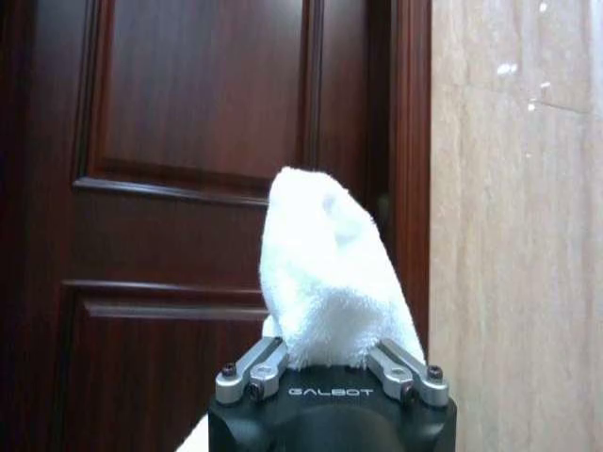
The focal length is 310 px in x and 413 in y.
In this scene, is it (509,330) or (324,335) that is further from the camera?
(509,330)

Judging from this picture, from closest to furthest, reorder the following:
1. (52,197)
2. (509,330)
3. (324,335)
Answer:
(324,335) → (52,197) → (509,330)

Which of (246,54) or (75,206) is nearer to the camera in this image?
(75,206)

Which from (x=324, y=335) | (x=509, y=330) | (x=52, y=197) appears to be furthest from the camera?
(x=509, y=330)

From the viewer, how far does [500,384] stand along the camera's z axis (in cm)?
59.9

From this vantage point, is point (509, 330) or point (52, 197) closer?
point (52, 197)

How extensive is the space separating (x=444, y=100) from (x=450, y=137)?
2.27 inches

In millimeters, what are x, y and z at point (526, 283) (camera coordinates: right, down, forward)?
(455, 85, 627)

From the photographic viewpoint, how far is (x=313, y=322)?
0.495ft

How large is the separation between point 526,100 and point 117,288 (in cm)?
87.6

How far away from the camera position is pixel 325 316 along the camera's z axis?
0.497 feet

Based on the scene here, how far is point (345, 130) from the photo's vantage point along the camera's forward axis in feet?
2.189

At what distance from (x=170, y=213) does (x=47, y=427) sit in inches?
13.19

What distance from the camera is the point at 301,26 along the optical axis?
2.178 ft

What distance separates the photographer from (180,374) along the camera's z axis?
57.3 centimetres

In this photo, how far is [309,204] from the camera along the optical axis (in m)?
0.169

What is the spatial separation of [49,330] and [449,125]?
0.791 meters

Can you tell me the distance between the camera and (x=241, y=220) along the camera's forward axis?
61.3 cm

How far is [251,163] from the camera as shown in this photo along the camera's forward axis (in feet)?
2.049

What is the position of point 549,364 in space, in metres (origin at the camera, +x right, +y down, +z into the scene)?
(0.503, 0.210, 0.626)

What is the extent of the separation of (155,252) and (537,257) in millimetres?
769

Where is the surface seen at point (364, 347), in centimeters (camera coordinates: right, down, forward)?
(3.0, 4.6, 15.8)

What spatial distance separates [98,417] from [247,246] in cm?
34.4
